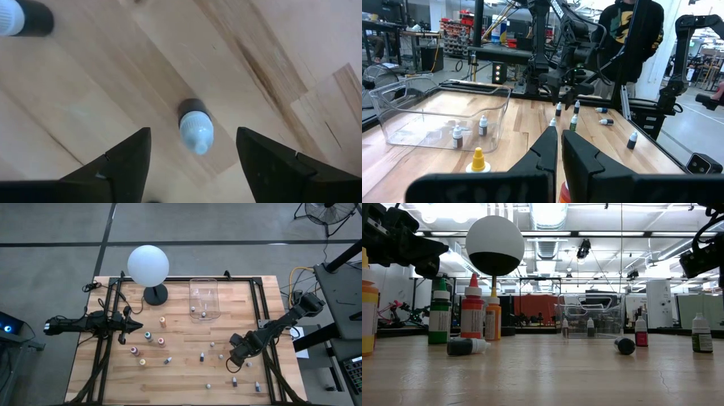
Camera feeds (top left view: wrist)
Q: Distance of the white cap @ (195, 127) from the gripper fingertips? Tell me briefly.
A: The fingertips are 15 mm from the white cap @ (195, 127).
